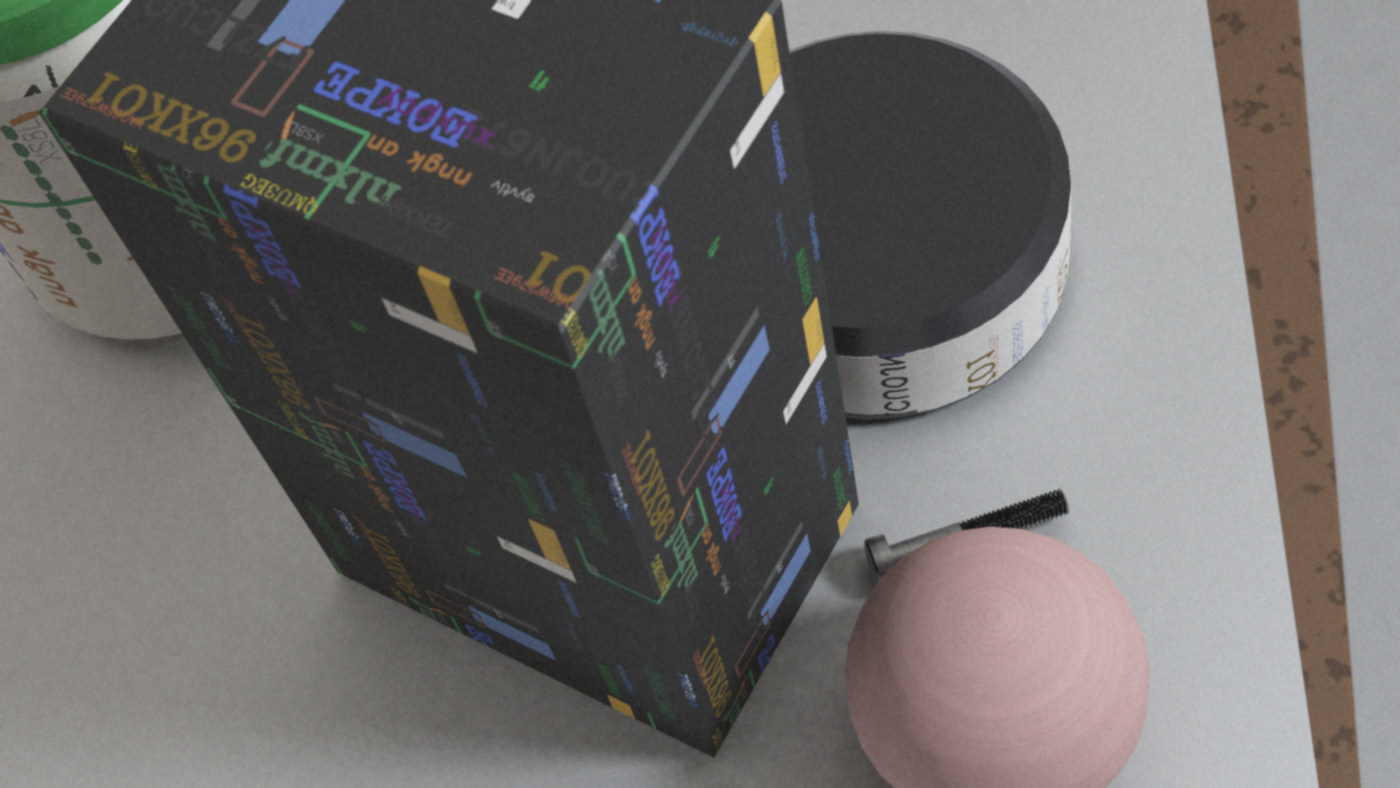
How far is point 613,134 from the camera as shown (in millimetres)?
307

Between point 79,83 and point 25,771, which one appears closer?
point 79,83

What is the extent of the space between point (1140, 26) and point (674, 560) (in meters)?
0.215

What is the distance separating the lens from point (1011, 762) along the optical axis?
0.377 metres

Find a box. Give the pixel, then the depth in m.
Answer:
(503, 309), 0.295 m

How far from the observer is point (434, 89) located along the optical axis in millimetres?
315

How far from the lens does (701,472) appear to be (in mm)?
362

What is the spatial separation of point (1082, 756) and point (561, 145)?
152mm

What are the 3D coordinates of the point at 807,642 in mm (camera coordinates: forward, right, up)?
(442, 22, -51)

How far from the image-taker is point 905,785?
39.0cm

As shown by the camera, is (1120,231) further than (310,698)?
Yes

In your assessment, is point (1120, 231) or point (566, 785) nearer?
point (566, 785)

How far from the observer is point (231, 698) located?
45.4cm

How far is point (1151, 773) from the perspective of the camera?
419mm

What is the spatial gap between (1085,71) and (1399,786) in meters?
1.025

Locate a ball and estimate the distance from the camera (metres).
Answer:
(997,667), 0.375 metres

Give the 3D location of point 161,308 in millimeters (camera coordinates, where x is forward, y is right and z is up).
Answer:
(486, -122, 19)

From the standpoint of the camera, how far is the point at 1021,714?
14.74 inches

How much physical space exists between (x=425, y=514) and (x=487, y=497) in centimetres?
3.1
